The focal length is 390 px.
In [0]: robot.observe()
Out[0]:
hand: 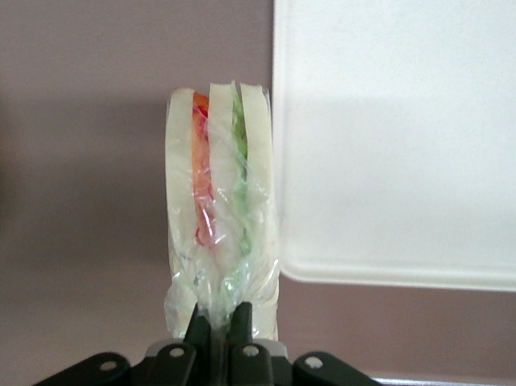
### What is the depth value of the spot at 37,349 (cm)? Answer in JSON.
{"result_cm": 42.7}

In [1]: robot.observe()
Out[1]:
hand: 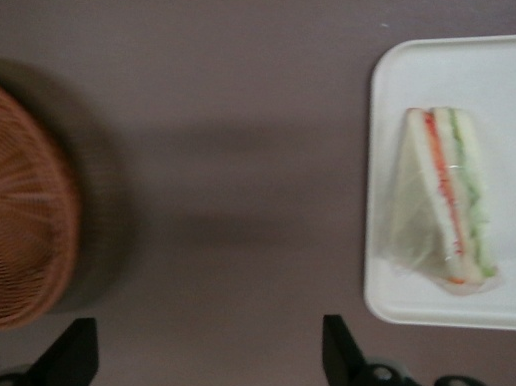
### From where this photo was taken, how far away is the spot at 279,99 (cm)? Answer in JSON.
{"result_cm": 35.5}

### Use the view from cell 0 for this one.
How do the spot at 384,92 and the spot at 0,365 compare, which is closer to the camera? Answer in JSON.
{"result": "spot at 384,92"}

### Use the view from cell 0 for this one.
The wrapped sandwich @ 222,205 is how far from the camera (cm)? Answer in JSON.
{"result_cm": 15.1}

